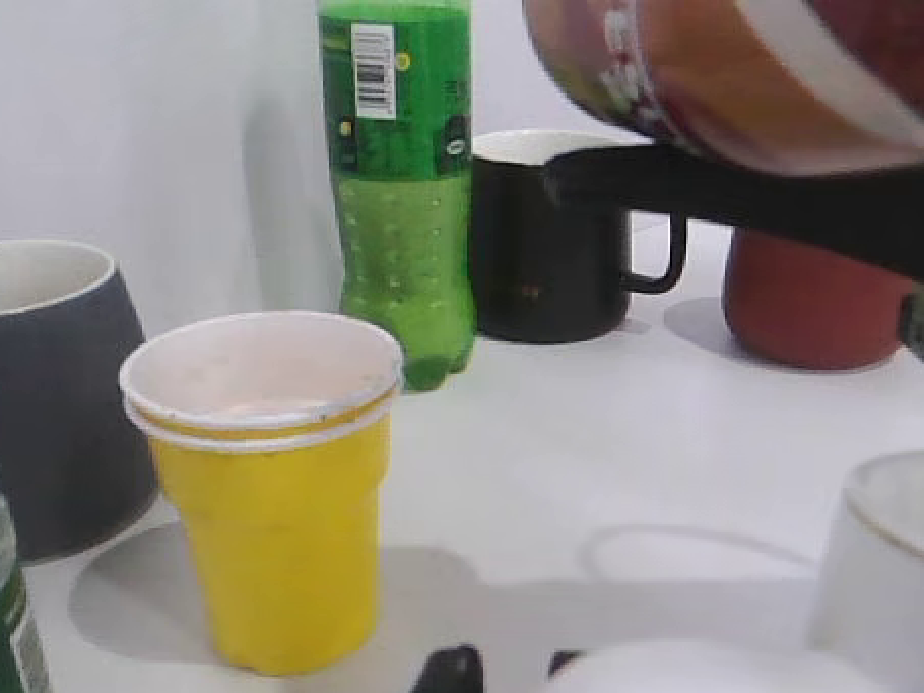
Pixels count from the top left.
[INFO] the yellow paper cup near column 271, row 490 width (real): 56 mm
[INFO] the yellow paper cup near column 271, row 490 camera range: 241 mm
